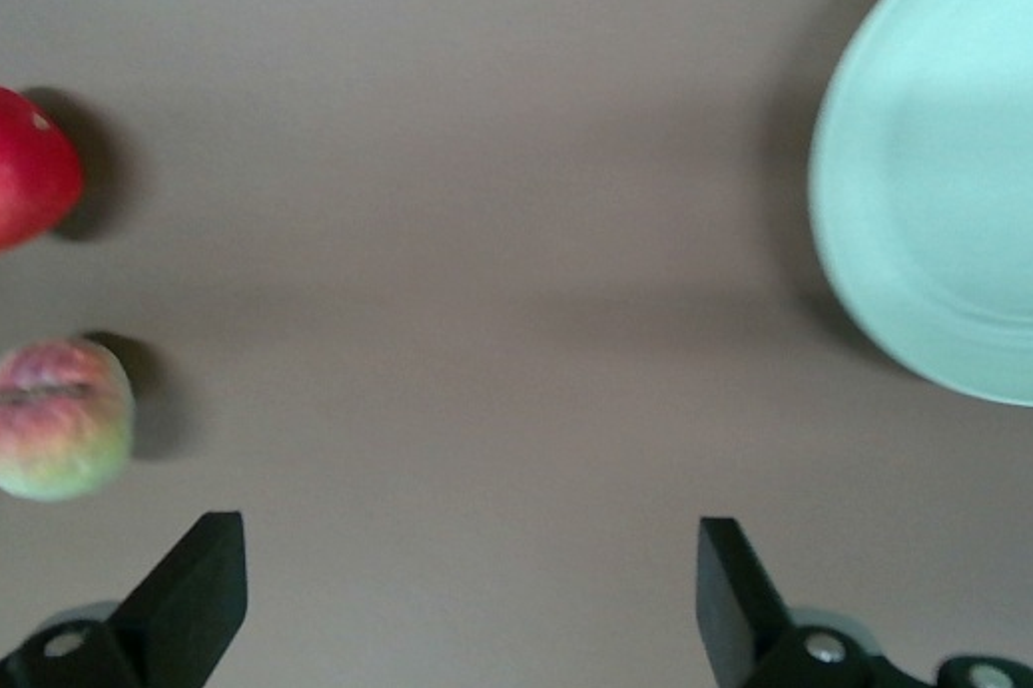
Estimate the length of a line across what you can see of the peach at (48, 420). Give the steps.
Physical span ≈ 7.9 cm
Opposite edges: (48, 340), (48, 499)
Span in pixels = 499 − 340 = 159 px
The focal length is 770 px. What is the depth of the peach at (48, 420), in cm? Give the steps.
Distance = focal length × physical span / span in pixels = 770 × 7.9 / 159 = 38.3 cm
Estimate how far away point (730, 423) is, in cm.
39.5
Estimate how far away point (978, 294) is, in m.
0.352
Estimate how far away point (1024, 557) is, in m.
0.399
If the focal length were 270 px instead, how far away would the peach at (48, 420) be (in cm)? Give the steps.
Distance = focal length × physical span / span in pixels = 270 × 7.9 / 159 = 13.4 cm
